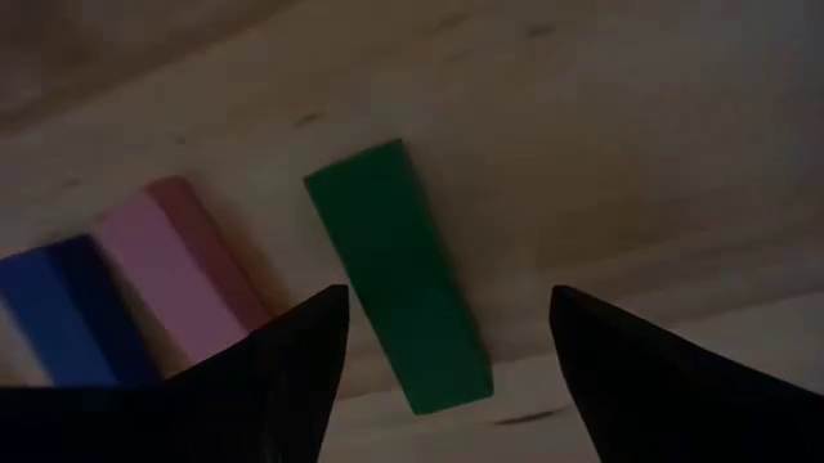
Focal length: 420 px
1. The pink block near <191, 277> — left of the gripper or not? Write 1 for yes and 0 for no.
1
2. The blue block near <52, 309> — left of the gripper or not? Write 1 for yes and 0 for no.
1
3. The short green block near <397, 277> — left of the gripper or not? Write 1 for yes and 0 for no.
1
